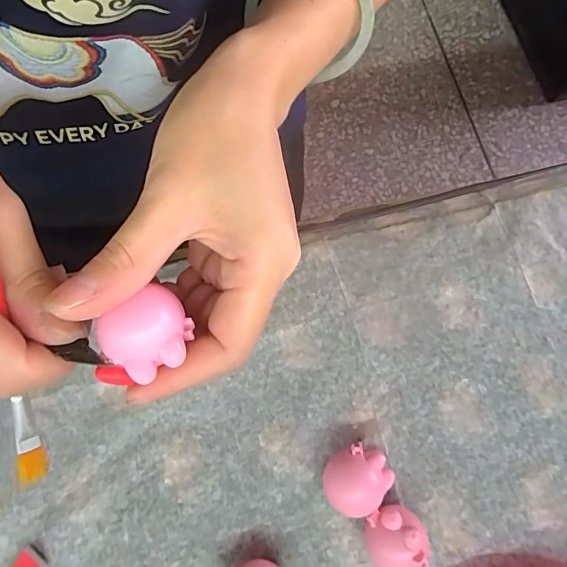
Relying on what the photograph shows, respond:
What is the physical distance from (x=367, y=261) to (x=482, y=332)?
7.5 centimetres

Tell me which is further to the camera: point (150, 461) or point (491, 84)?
point (491, 84)

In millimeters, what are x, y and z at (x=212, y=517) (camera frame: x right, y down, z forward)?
(-37, 119, 250)

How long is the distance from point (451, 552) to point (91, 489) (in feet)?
0.615

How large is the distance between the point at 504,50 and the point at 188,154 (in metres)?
1.346

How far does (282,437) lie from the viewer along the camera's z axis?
257mm

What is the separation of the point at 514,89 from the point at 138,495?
1.304 meters

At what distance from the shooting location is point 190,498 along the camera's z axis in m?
0.250

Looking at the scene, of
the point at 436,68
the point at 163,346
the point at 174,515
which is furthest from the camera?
the point at 436,68

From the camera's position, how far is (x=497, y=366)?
0.272 m

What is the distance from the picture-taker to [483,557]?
0.259 m

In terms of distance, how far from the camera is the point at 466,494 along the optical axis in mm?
262

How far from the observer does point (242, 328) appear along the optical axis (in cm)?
15.2

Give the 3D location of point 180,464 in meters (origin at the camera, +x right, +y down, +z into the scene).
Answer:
(-0.055, 0.094, 0.251)

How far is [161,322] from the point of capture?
15.0 centimetres

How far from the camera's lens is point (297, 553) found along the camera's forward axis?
25.1 cm

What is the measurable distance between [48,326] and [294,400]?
0.476 feet

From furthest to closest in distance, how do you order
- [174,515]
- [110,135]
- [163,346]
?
[110,135] > [174,515] > [163,346]

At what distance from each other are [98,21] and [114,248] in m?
0.099

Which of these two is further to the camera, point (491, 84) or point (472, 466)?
point (491, 84)

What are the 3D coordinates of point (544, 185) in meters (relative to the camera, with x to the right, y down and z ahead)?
(0.159, -0.061, 0.289)

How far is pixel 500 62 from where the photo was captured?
1197mm
